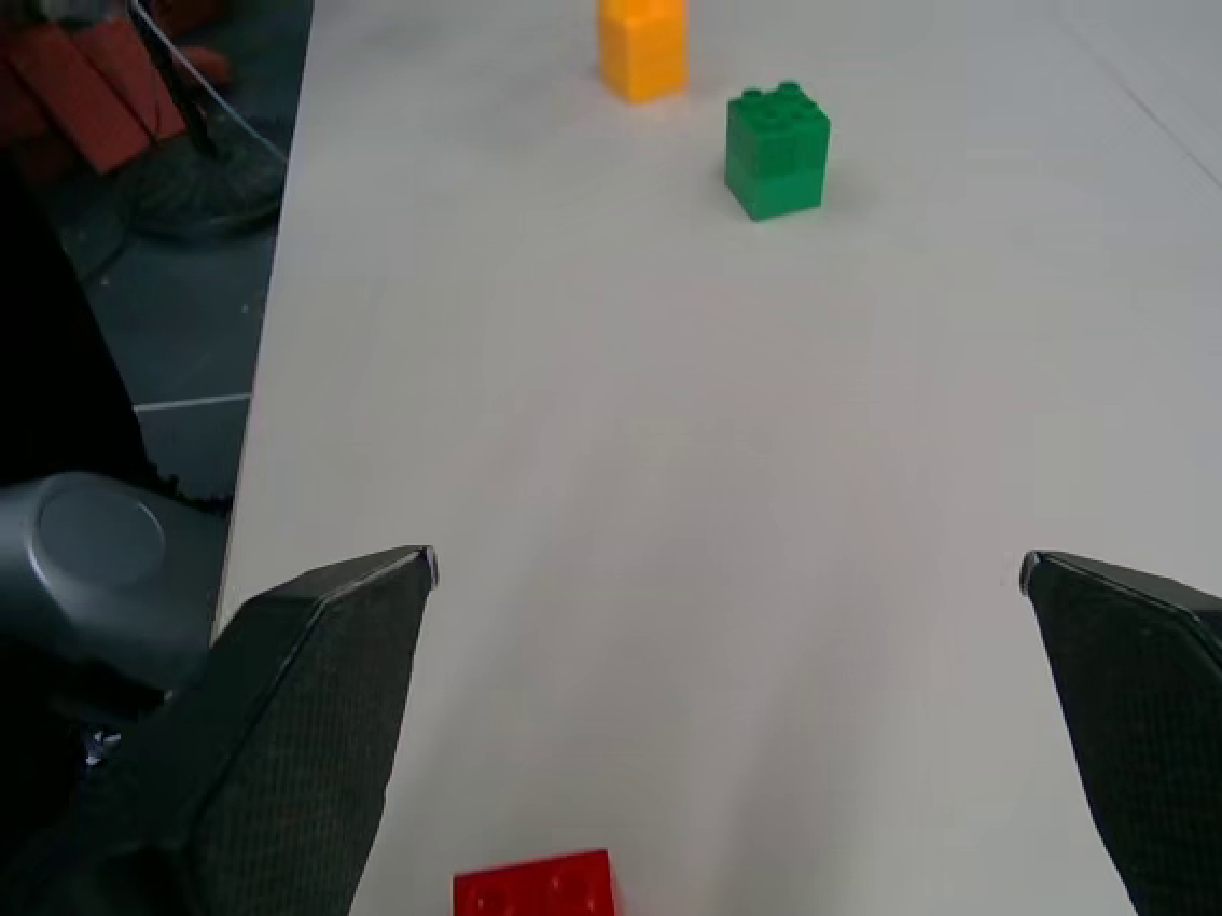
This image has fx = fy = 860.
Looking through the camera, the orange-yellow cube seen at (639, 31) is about 15 inches away.
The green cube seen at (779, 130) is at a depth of 13 inches.
